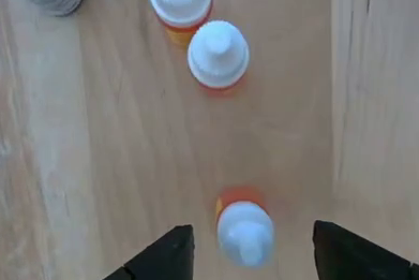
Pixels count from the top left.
> How far off are the gripper fingertips from the orange-bodied bottle at (244, 230)? Tell me briefly.
Something like 12 millimetres.
